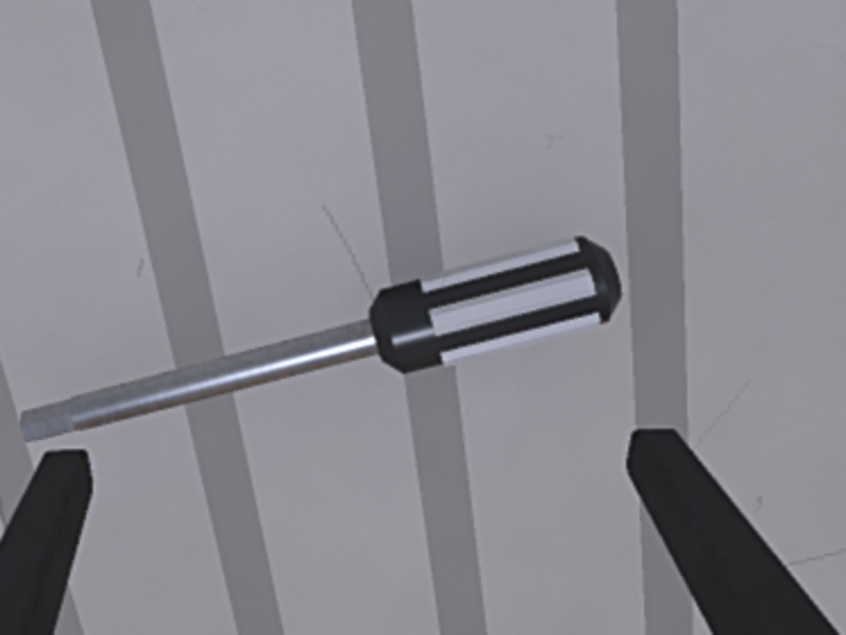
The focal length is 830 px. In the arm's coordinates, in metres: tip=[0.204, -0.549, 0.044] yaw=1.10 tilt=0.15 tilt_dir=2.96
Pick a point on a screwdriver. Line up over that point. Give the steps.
Screwdriver: at (395, 329)
Going straight down, the gripper lands at: (355, 399)
Error right in the picture ~ 0.006 m
Error up in the picture ~ 0.021 m
Picture right, in the arm's axes = (cos(yaw), sin(yaw)) = (cos(1.10), sin(1.10)) = (0.454, 0.891)
Picture up, in the arm's axes = (-sin(yaw), cos(yaw)) = (-0.891, 0.454)
Move = error right * picture right + error up * picture up = 0.006 * (0.454, 0.891) + 0.021 * (-0.891, 0.454) = (-0.016, 0.015) m
New position = tip + move = (0.204, -0.549) + (-0.016, 0.015) = (0.188, -0.534) m
Distance to move = sqrt((-0.016)**2 + 0.015**2) = 0.022 m
Already lined up (within 0.02 m)? 0.022 >= 0.02, so no
